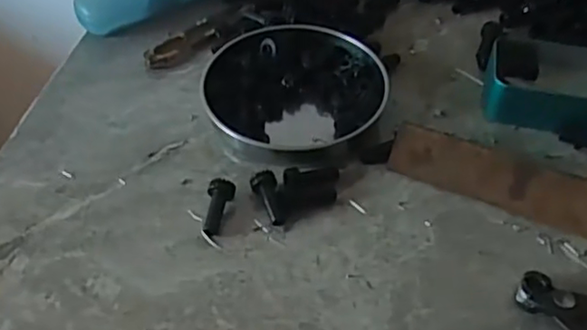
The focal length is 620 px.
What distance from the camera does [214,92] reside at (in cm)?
47.3

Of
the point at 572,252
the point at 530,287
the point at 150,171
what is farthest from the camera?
the point at 150,171

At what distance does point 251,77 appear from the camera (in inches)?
19.33

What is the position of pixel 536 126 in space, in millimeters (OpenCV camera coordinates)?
(190, -30, 480)

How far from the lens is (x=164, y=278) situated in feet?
1.25

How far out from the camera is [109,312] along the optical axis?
1.197 feet

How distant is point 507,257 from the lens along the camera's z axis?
39.4 cm

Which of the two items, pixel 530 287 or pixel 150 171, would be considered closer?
pixel 530 287

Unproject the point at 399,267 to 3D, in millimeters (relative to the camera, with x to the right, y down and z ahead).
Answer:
(67, 65, 389)

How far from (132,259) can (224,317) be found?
0.241 ft

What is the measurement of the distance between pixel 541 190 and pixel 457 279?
91mm

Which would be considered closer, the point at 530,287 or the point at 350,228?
the point at 530,287

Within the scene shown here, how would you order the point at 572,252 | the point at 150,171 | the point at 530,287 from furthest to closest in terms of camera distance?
the point at 150,171, the point at 572,252, the point at 530,287

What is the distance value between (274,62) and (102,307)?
0.23 meters

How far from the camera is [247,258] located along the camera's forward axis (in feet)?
1.29

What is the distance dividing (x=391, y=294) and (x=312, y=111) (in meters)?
0.19

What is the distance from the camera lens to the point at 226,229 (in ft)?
1.36

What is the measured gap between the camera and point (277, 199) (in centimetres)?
42.0

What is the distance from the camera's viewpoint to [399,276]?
384 mm

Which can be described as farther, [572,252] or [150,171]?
[150,171]

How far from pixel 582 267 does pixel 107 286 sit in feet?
0.98

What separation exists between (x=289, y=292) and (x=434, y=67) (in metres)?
0.26

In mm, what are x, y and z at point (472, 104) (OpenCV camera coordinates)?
(145, -49, 499)
